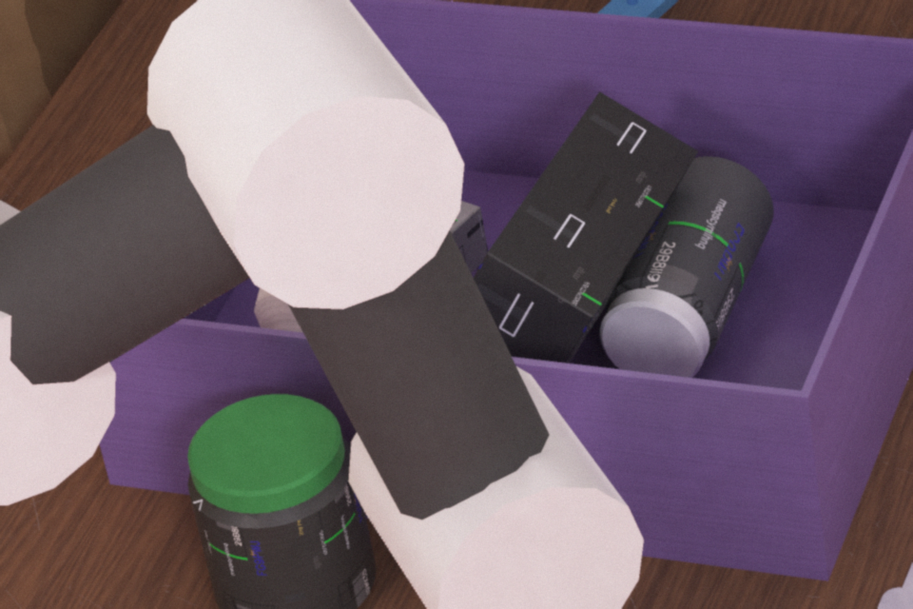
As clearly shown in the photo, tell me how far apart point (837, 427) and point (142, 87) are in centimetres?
62.3

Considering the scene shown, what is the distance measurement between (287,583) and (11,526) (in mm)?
202

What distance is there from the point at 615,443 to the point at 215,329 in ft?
0.706

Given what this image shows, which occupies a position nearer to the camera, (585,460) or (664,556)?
(585,460)

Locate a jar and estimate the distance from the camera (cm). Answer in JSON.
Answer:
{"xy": [688, 271], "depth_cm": 198.5}

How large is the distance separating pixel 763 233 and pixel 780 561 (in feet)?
0.795

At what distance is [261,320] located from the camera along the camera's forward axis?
1984 mm

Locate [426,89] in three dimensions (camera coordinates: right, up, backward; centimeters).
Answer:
(-1.7, 12.4, -215.8)

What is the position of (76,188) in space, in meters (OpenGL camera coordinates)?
(-0.162, 0.049, -1.596)

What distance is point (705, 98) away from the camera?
209.1 cm

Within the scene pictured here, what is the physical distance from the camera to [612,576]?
5.524 feet

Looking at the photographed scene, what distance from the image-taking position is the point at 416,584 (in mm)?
1675

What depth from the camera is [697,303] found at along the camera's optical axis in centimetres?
197.9

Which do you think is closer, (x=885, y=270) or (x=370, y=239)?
(x=370, y=239)

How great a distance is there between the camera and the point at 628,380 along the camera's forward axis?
1834mm

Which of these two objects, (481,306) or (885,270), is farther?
(885,270)

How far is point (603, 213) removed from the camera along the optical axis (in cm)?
195.2

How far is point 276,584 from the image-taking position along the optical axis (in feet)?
6.129
